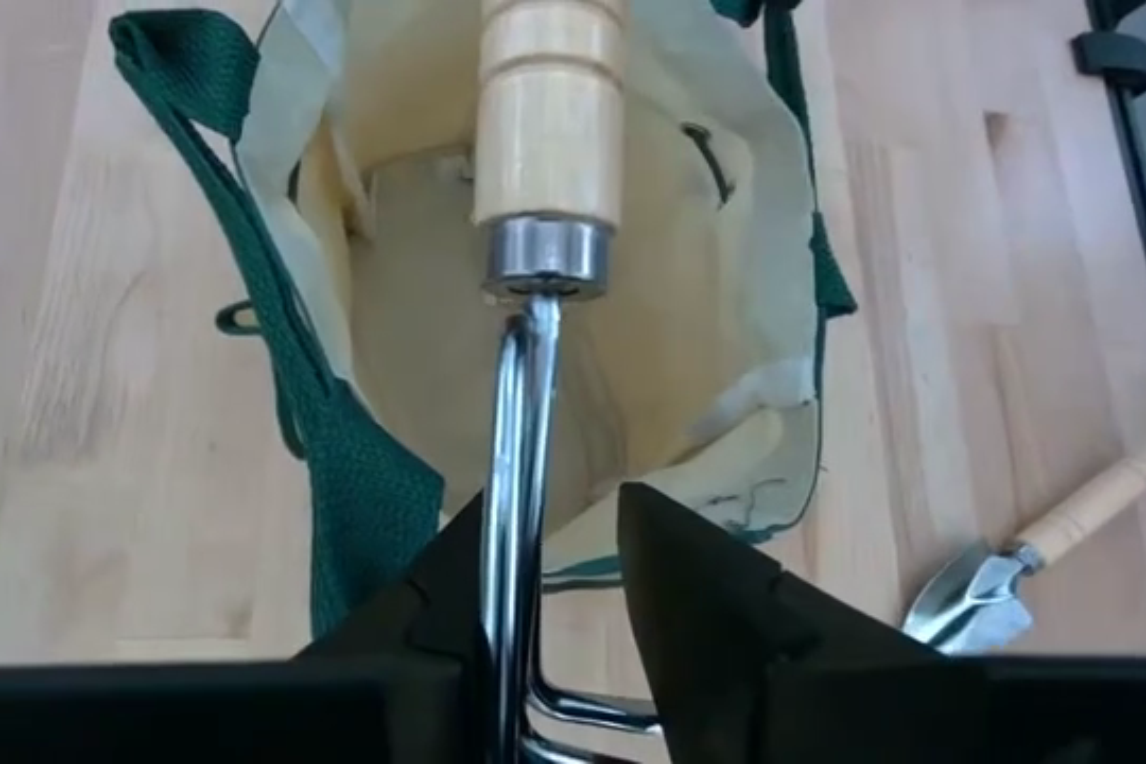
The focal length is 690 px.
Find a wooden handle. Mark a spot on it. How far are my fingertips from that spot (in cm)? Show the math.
Where the fingertips would meet: at (559, 508), depth ≈ 11.0 cm
Wooden handle: at (548, 128), depth ≈ 8.7 cm
Ahead = object depth − fingertip depth = 8.7 − 11.0 = -2.3 cm
Right of the fingertips ≈ -0.3 cm
Down from the fingertips ≈ -5.2 cm
Straight-line distance = √(ahead² + right² + down²) = √((-2.3)² + (-0.3)² + (-5.2)²) = 5.7 cm
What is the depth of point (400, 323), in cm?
29.3
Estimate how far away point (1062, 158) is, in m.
0.40
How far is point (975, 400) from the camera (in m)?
0.34
